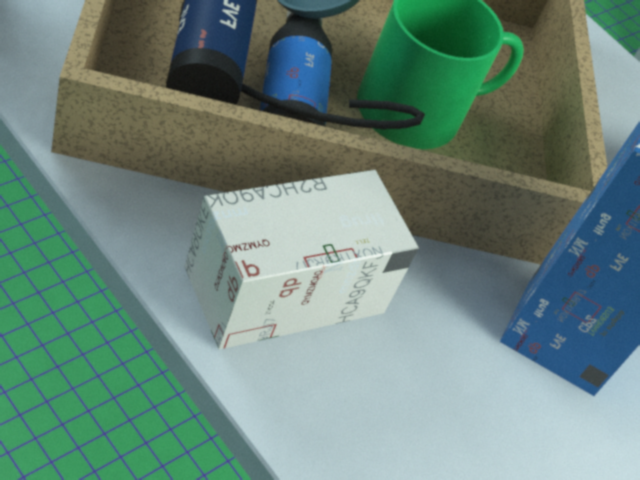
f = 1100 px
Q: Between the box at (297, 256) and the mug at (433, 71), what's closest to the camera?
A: box
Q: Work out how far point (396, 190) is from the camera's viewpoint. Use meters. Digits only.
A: 0.793
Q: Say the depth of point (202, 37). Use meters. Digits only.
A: 0.771
